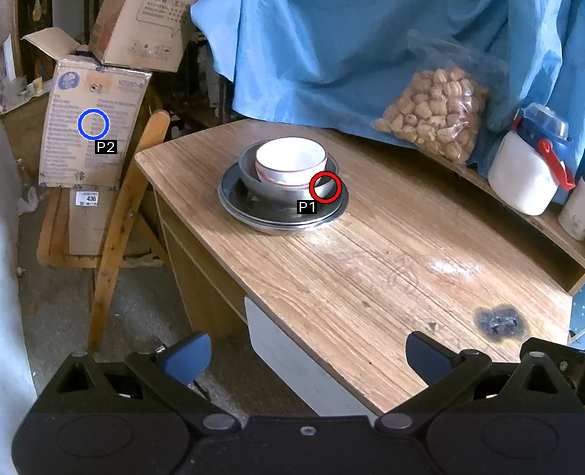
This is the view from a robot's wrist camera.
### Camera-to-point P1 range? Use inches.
~14 inches

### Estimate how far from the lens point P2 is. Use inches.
~19 inches

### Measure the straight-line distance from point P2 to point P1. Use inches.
~20 inches

